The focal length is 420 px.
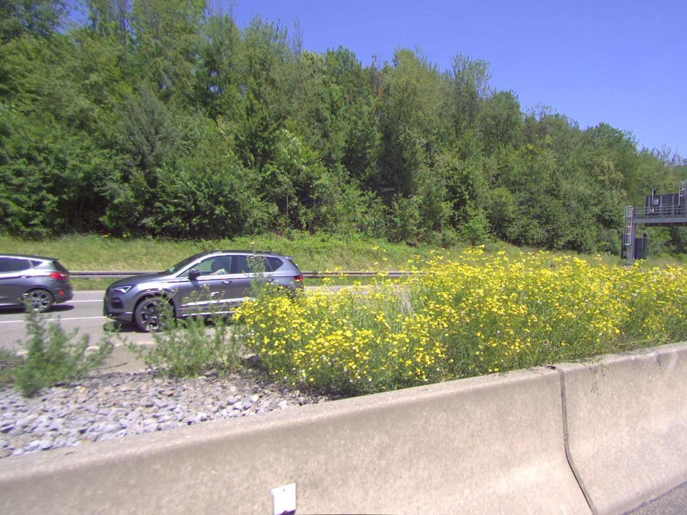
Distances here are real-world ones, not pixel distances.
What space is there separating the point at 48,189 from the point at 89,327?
66.3ft

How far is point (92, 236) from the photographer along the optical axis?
24.3 m

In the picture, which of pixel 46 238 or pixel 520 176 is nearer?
pixel 46 238

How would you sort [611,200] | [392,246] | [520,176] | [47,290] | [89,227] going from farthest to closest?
[611,200]
[520,176]
[392,246]
[89,227]
[47,290]

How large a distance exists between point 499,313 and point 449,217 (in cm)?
4544

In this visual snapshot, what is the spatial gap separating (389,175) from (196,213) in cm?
2258

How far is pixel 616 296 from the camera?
3.73 metres

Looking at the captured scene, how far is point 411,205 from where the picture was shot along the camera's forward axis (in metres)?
39.6

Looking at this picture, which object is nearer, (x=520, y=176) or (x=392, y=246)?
(x=392, y=246)

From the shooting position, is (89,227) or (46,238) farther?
(89,227)

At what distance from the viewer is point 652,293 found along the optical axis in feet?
12.7

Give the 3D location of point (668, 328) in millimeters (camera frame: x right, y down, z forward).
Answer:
(2817, 594, 3619)

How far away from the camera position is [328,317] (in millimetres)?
3375

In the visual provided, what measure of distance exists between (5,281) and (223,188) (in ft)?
54.8

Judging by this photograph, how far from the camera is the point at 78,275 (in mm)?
11296

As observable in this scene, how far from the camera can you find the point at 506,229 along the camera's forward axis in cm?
4761

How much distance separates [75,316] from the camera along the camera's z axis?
9.84 m

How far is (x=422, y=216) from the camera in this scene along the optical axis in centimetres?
3972

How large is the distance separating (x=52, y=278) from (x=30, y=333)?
3927mm

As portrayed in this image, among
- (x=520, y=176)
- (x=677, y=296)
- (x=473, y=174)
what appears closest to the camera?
(x=677, y=296)

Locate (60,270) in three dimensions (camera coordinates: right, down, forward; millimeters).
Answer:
(-7413, 328, 11166)

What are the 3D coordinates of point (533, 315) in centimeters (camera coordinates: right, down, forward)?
(132, 39, 291)

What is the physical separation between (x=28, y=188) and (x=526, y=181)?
46.7 m
